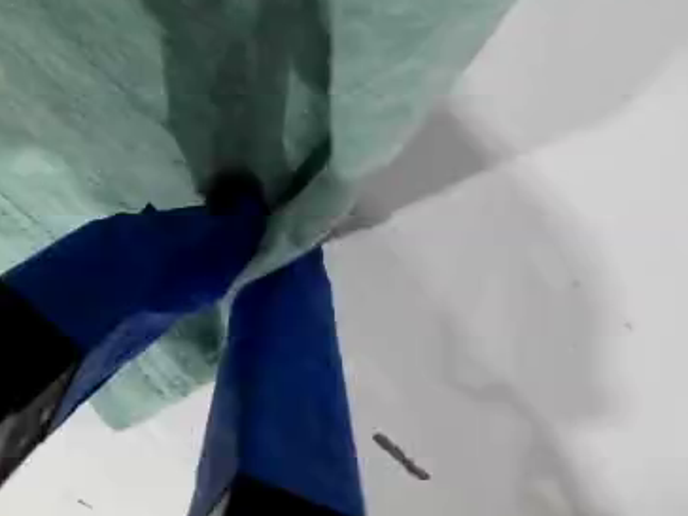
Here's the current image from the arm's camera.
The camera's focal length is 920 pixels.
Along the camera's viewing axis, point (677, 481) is 19.3 cm out.
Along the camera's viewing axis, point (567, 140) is 13.6 cm out.
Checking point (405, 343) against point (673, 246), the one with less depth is point (673, 246).
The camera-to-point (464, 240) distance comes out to 15.2 cm.
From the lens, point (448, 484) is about 20.6 cm away.
